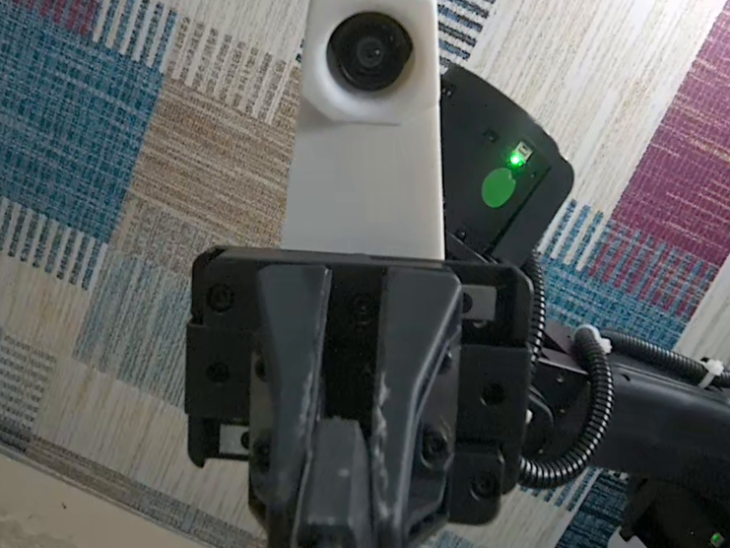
What depth does the camera see the point at (81, 250) at?
[1] 33.7 centimetres [2] 72.8 centimetres
2

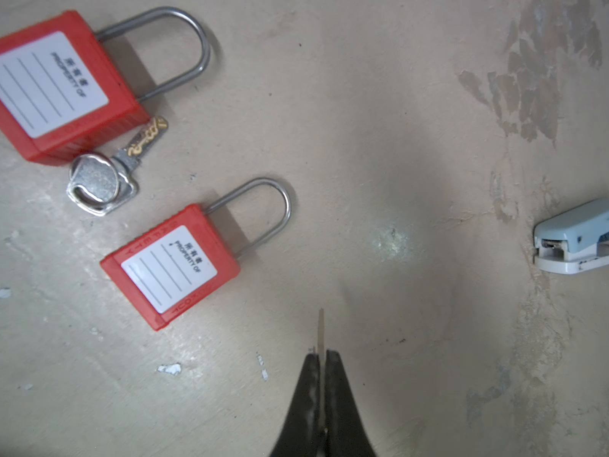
What depth does the camera see the point at (401, 386) at?
[1] 39.9 centimetres [2] 4.3 centimetres [3] 9.0 centimetres [4] 19.0 centimetres
4

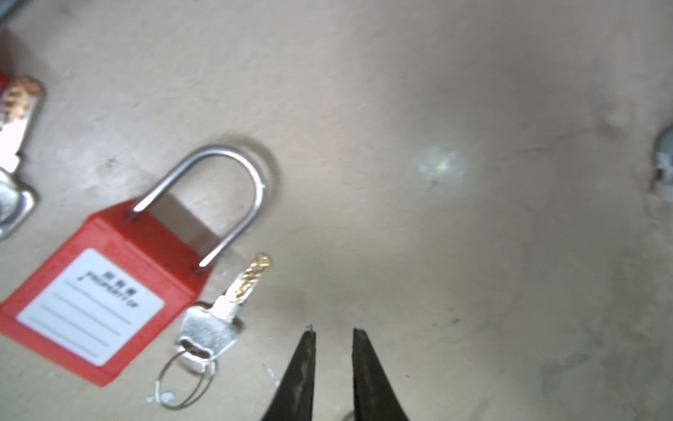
What depth does the camera see the point at (267, 250) at?
[1] 10.5 centimetres [2] 16.2 centimetres
1

